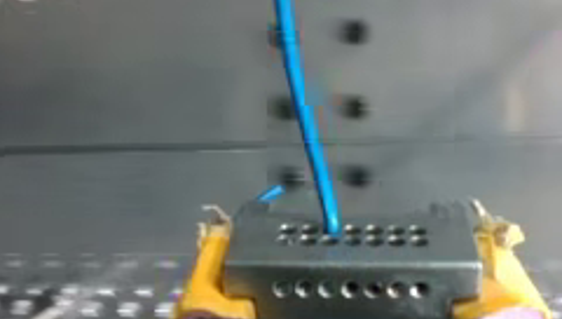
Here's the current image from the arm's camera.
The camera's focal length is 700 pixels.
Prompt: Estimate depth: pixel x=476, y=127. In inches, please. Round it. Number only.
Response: 11

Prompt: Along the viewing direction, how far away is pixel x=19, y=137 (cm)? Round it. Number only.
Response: 35

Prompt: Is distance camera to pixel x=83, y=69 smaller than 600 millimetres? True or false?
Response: true

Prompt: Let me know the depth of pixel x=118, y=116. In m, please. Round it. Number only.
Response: 0.33

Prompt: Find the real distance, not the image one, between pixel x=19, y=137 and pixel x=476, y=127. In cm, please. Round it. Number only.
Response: 21

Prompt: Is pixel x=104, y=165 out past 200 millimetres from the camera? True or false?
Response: true

